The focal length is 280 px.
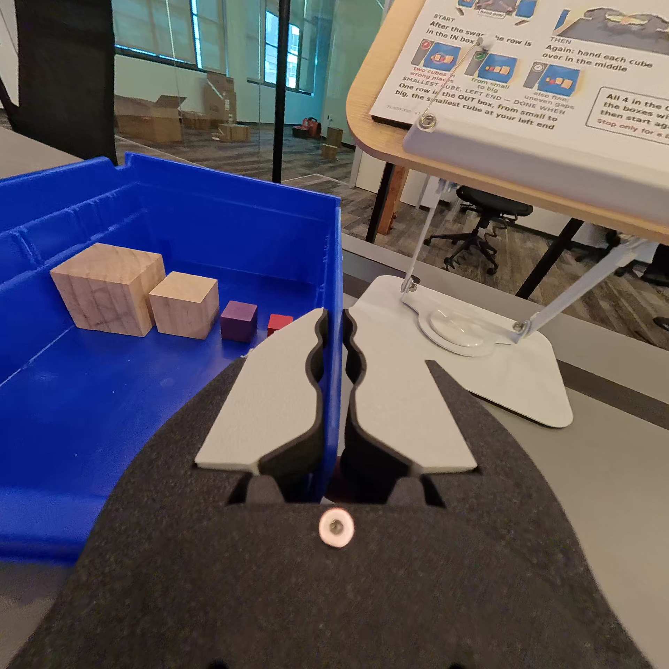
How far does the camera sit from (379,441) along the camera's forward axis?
0.068 meters

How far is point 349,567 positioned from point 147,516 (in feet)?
0.129

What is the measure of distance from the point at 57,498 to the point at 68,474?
0.259 feet

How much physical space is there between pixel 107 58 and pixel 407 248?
2128 millimetres

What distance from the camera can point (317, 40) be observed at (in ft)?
15.514

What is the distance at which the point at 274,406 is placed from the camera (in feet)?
0.251

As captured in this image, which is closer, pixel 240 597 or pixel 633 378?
pixel 240 597

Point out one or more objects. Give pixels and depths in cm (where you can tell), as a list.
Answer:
- office chair [485, 231]
- blue bin wall [335, 253]: 19.5 cm

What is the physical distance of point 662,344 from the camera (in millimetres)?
2003

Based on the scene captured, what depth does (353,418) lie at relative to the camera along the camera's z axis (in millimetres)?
73

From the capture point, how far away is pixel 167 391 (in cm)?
19.6

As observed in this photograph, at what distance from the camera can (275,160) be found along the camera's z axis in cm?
157.4

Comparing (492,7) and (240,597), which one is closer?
(240,597)

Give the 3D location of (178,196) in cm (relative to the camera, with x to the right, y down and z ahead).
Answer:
(-15.8, -14.0, 28.4)

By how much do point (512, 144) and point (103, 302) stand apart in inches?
11.69

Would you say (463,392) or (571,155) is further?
(571,155)

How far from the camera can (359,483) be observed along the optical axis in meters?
0.172

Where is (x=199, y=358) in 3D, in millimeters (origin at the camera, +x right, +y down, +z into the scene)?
(-106, 19, 221)
